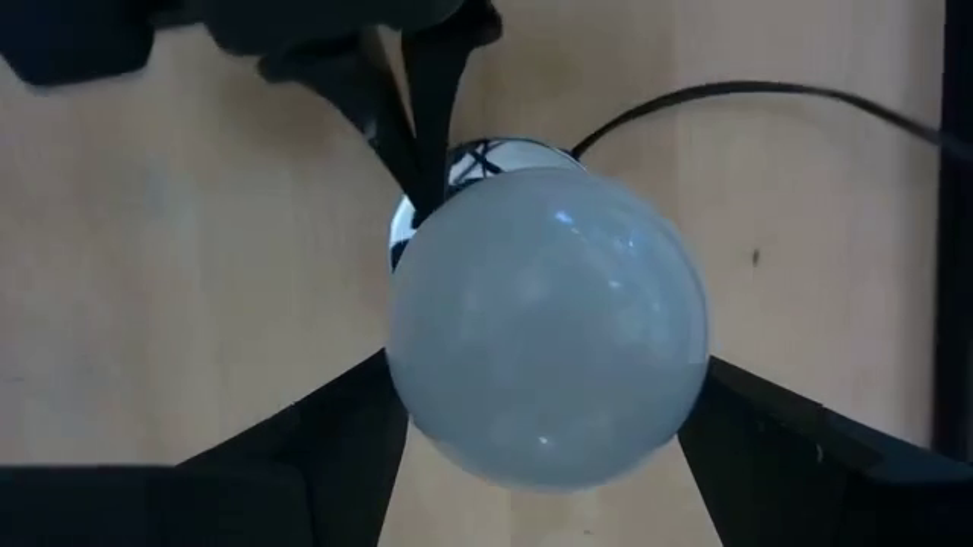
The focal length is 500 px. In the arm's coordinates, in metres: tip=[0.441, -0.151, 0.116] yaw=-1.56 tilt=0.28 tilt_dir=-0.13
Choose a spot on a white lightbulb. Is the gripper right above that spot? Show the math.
White lightbulb: pixel (549, 328)
Going straight down, the gripper lands at: (538, 359)
Error right in the picture ~ -0.003 m
Error up in the picture ~ 0.013 m
Picture right, in the arm's axes = (cos(yaw), sin(yaw)) = (cos(-1.56), sin(-1.56)) = (0.011, -1.000)
Picture up, in the arm's axes = (-sin(yaw), cos(yaw)) = (1.000, 0.011)
Move = error right * picture right + error up * picture up = -0.003 * (0.011, -1.000) + 0.013 * (1.000, 0.011) = (0.013, 0.003) m
New position = tip + move = (0.441, -0.151) + (0.013, 0.003) = (0.454, -0.148) m
Length of the move = sqrt(0.013**2 + 0.003**2) = 0.013 m
Lined up (within 0.02 m)? 0.013 < 0.02, so yes
